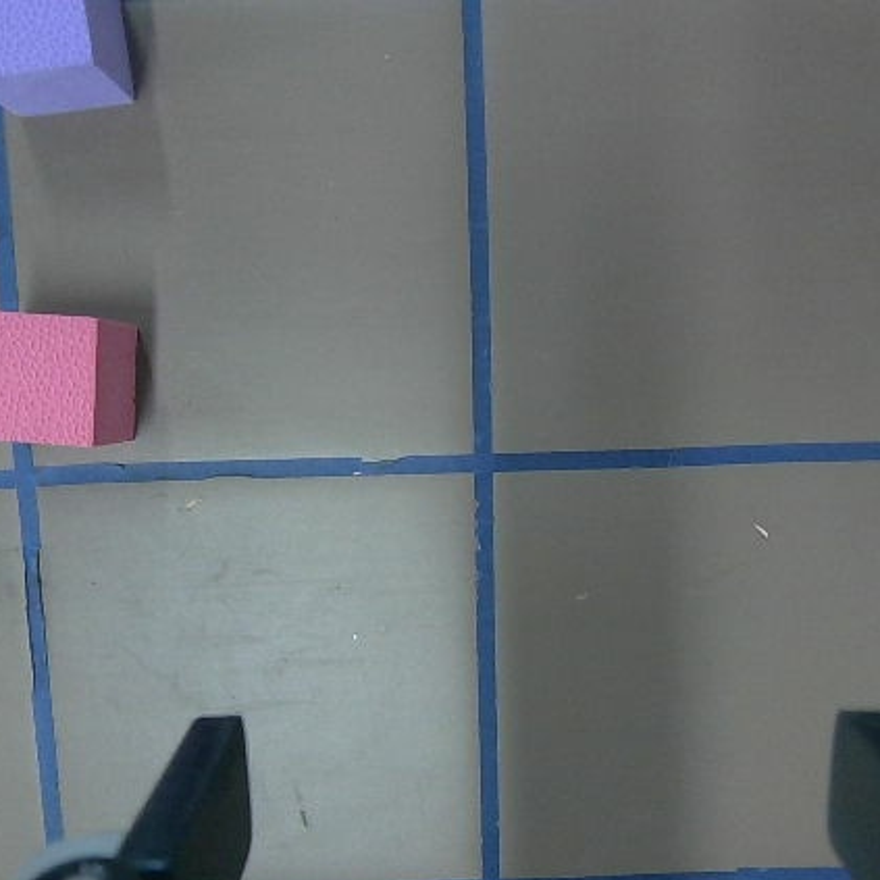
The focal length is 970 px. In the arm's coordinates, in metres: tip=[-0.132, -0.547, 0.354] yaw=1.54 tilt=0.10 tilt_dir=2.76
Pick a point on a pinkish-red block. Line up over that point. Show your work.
Pinkish-red block: at (50, 379)
Going straight down, the gripper lands at: (482, 494)
Gap right in the picture ≈ -0.198 m
Gap up in the picture ≈ 0.063 m
Picture right, in the arm's axes = (cos(yaw), sin(yaw)) = (cos(1.54), sin(1.54)) = (0.031, 1.000)
Picture up, in the arm's axes = (-sin(yaw), cos(yaw)) = (-1.000, 0.031)
Move = gap right · picture right + gap up · picture up = -0.198 · (0.031, 1.000) + 0.063 · (-1.000, 0.031) = (-0.069, -0.196) m
Goal = tip + move = (-0.132, -0.547) + (-0.069, -0.196) = (-0.201, -0.743) m
Distance to move = √((-0.069)² + (-0.196)²) = 0.208 m
Lined up to begin with (within 0.02 m)? 0.208 ≥ 0.02, so no
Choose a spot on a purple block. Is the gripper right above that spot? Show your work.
Purple block: at (42, 57)
Going straight down, the gripper lands at: (482, 494)
Gap right in the picture ≈ -0.191 m
Gap up in the picture ≈ 0.202 m
Picture right, in the arm's axes = (cos(yaw), sin(yaw)) = (cos(1.54), sin(1.54)) = (0.031, 1.000)
Picture up, in the arm's axes = (-sin(yaw), cos(yaw)) = (-1.000, 0.031)
Move = gap right · picture right + gap up · picture up = -0.191 · (0.031, 1.000) + 0.202 · (-1.000, 0.031) = (-0.208, -0.185) m
Goal = tip + move = (-0.132, -0.547) + (-0.208, -0.185) = (-0.340, -0.732) m
Distance to move = √((-0.208)² + (-0.185)²) = 0.278 m
Lined up (within 0.02 m)? 0.278 ≥ 0.02, so no
